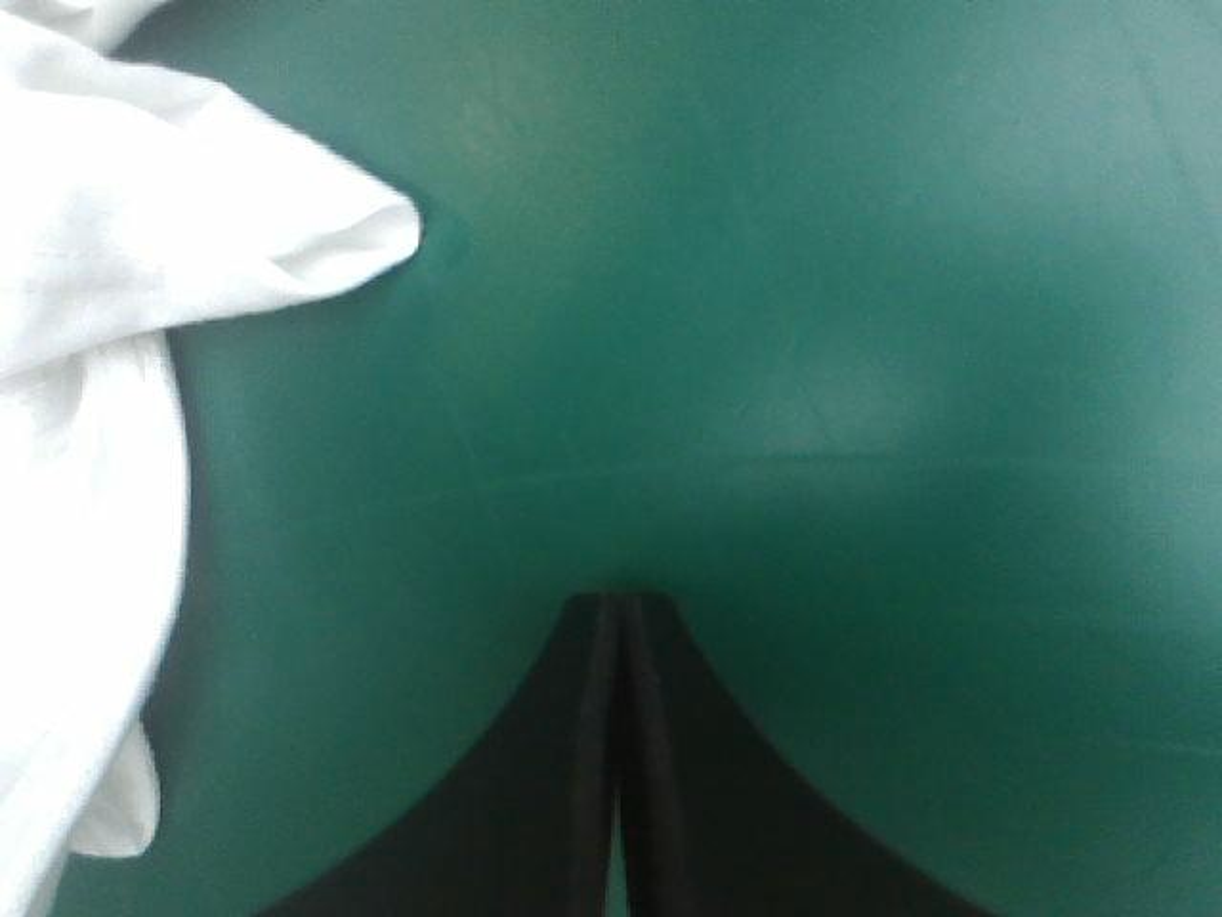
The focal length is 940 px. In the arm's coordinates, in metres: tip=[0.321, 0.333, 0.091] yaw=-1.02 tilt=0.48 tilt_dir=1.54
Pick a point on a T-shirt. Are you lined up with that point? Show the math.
T-shirt: at (132, 249)
Spot straight below the gripper: (620, 661)
Error right in the image ~ -0.068 m
Error up in the image ~ 0.052 m
Image right, in the arm's axes = (cos(yaw), sin(yaw)) = (cos(-1.02), sin(-1.02)) = (0.523, -0.852)
Image up, in the arm's axes = (-sin(yaw), cos(yaw)) = (0.852, 0.523)
Move = error right * image right + error up * image up = -0.068 * (0.523, -0.852) + 0.052 * (0.852, 0.523) = (0.009, 0.085) m
New position = tip + move = (0.321, 0.333) + (0.009, 0.085) = (0.330, 0.418) m
Distance to move = sqrt(0.009**2 + 0.085**2) = 0.085 m
Lined up (within 0.02 m)? 0.085 >= 0.02, so no
